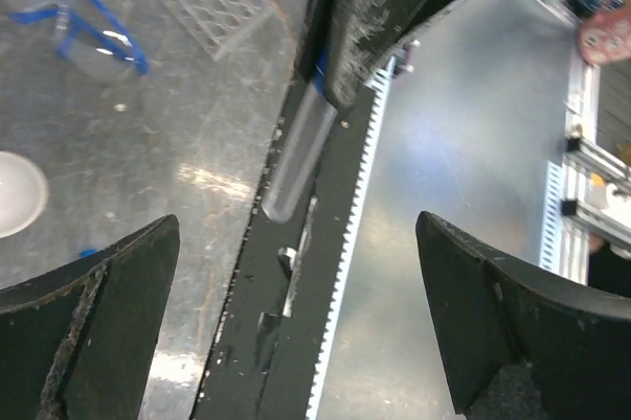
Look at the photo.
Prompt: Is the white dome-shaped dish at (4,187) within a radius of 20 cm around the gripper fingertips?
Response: no

